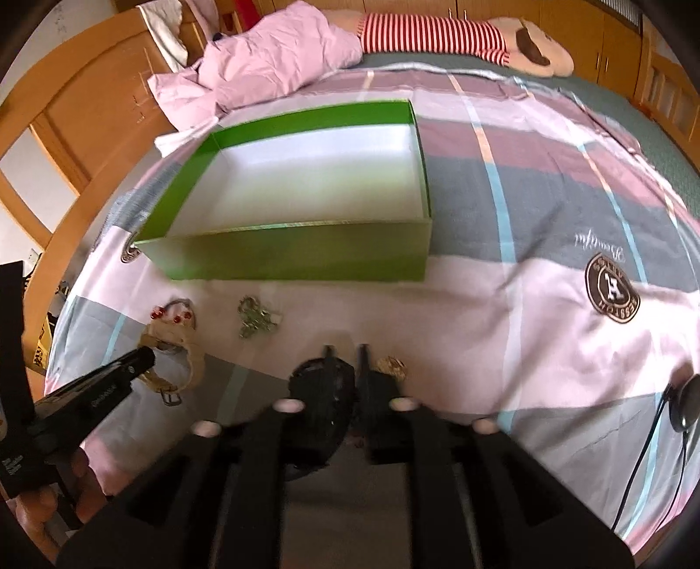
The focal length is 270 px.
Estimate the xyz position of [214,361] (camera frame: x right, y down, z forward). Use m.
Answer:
(-0.114, 0.066, 0.209)

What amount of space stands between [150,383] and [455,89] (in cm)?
67.5

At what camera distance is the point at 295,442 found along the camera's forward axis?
6.8 centimetres

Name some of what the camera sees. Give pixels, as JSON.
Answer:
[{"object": "black watch", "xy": [343, 384]}]

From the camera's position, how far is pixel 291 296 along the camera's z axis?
0.23 metres

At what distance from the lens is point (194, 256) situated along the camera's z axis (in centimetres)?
21.7

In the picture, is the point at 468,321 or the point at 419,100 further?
the point at 419,100

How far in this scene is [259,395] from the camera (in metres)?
0.19

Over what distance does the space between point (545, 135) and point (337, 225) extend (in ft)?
1.37

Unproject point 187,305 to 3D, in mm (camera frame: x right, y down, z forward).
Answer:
(-163, 21, 245)

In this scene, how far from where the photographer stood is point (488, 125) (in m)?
0.33

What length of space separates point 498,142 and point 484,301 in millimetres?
264

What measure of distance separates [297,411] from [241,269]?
7.02 inches

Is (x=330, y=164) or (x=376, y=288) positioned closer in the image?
(x=376, y=288)

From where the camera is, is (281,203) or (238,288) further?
(281,203)

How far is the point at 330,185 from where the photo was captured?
295 millimetres

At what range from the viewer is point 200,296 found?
0.809 ft

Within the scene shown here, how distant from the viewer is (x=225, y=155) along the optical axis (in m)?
0.33
